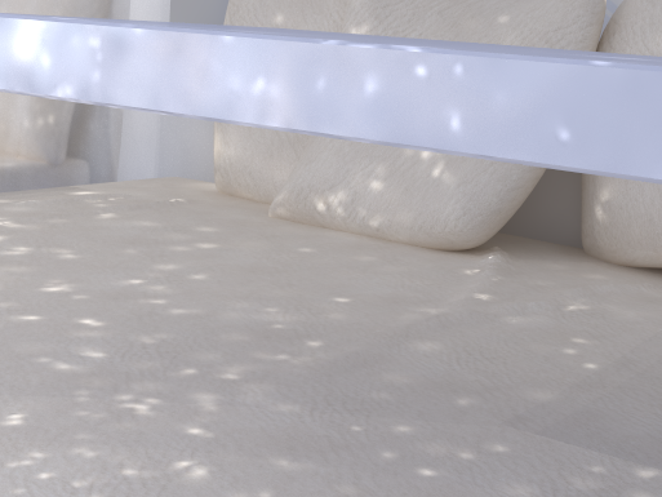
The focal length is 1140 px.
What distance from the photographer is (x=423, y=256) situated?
1.80 metres

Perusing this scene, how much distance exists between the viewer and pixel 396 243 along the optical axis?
6.22 ft

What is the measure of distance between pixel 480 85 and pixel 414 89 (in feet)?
0.16

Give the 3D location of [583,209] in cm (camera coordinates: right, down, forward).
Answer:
(42, -6, 187)

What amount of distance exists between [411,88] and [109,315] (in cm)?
74

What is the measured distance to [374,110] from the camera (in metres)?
0.75

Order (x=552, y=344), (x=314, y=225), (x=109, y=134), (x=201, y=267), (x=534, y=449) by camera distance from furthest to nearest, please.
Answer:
1. (x=109, y=134)
2. (x=314, y=225)
3. (x=201, y=267)
4. (x=552, y=344)
5. (x=534, y=449)

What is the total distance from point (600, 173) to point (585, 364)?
0.64 meters

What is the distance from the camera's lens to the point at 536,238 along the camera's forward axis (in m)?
2.06

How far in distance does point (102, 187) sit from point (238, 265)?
73 centimetres

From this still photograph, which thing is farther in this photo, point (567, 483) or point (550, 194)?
point (550, 194)

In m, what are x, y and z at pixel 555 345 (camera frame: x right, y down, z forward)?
(0.26, 0.11, 1.33)

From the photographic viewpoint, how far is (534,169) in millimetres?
1799

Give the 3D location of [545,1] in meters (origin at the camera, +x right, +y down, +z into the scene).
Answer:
(0.36, -0.42, 1.90)

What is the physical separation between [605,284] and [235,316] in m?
0.57

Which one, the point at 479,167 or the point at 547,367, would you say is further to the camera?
the point at 479,167

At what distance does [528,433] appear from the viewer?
3.43ft

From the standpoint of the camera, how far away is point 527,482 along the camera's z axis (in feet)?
3.07

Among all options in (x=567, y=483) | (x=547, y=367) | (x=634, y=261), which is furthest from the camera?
(x=634, y=261)

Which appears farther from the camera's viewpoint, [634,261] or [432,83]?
[634,261]

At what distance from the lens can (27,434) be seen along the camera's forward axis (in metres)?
0.97

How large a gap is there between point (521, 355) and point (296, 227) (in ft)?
2.58

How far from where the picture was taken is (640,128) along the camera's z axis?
63 cm
